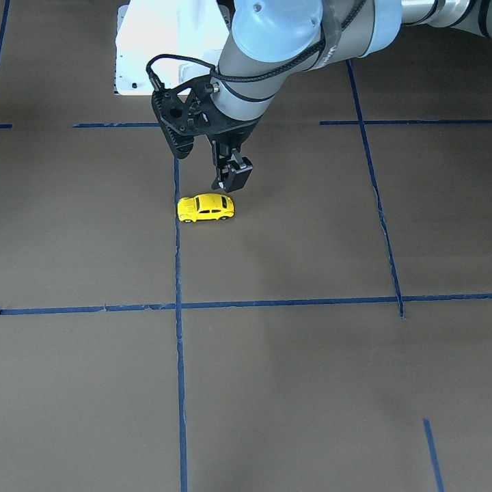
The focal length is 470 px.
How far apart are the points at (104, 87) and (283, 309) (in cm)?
61.2
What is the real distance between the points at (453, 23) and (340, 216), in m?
0.365
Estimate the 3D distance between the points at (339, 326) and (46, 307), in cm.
51.7
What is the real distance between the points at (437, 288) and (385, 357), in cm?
17.5
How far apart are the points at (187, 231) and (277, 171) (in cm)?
23.1
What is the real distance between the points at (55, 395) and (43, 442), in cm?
7.1
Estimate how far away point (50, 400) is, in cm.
76.2
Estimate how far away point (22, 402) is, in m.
0.756
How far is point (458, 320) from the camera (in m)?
0.847
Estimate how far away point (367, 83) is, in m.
1.067
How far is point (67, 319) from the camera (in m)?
0.816
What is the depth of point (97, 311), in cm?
82.4
